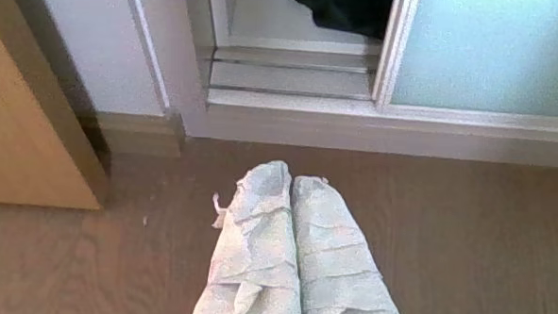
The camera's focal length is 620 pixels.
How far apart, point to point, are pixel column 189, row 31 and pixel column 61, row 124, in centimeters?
16 cm.
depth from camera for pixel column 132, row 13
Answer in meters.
0.60 m.
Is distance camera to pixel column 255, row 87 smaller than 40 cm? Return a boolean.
False
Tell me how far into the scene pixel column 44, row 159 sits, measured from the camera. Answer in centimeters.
64 cm.
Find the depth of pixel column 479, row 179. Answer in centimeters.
81 cm.
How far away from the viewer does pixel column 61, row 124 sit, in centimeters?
60 cm.
